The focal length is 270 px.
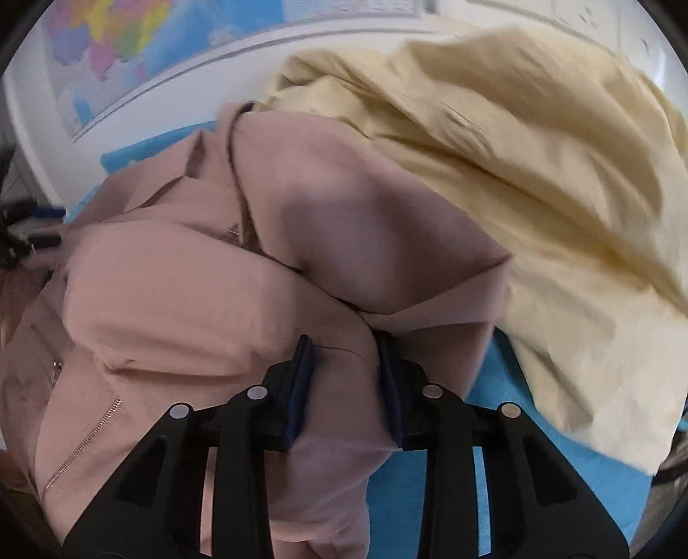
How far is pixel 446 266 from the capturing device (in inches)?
3.48

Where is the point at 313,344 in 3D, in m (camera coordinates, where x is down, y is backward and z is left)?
(0.025, -0.102, 0.012)

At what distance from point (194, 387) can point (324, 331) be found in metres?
0.066

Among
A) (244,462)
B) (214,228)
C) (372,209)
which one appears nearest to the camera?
(244,462)

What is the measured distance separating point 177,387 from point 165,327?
3.0cm

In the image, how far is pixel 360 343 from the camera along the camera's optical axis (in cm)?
10.0

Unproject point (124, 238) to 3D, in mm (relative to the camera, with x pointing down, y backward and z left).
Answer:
(-27, -122, 136)

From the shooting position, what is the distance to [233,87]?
0.230m

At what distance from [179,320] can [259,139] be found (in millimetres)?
104

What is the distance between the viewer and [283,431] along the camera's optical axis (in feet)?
0.201

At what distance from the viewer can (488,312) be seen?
81 millimetres

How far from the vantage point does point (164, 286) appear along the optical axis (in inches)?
4.47

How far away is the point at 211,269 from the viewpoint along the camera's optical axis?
0.117 metres

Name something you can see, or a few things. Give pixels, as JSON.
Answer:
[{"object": "cream garment", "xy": [538, 172]}]

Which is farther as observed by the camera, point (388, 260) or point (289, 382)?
point (388, 260)

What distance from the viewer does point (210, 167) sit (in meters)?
0.209

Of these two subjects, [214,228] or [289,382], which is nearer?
[289,382]

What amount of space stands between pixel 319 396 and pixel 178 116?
41.1cm
